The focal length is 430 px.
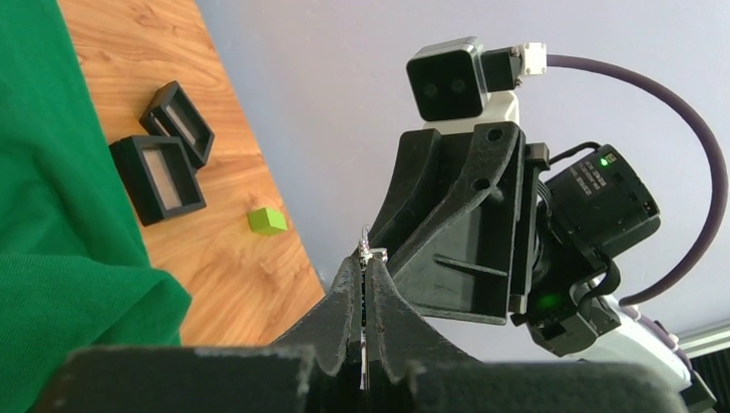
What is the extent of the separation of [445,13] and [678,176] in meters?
0.43

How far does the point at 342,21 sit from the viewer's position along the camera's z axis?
2.179 feet

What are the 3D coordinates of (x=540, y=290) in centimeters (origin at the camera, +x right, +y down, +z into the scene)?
(12.7, 6.1, 31.1)

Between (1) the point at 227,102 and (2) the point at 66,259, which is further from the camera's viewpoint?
(1) the point at 227,102

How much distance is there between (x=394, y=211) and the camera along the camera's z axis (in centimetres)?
19.8

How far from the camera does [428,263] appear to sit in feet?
0.60

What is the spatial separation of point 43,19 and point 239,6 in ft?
1.32

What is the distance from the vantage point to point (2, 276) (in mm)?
110

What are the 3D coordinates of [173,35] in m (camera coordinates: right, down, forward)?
(-0.225, -0.201, 0.515)

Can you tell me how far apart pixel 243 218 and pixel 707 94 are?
67.5 cm

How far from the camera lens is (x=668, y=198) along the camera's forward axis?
66.1 centimetres

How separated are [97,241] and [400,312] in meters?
0.24

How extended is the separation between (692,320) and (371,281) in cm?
80.8

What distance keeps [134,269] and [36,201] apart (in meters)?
0.17

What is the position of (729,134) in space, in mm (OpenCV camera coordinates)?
(539, -106, 631)

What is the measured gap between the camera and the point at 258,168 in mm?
612

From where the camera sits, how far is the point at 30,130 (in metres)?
0.25

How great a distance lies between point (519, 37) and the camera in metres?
0.64

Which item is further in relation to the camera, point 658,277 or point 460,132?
point 658,277

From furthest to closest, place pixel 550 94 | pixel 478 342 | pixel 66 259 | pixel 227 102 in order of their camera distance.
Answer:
pixel 478 342
pixel 550 94
pixel 227 102
pixel 66 259

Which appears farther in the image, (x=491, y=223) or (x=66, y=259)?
(x=491, y=223)

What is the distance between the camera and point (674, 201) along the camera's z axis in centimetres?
66.1

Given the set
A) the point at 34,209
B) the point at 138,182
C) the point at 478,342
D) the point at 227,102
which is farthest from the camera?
the point at 478,342
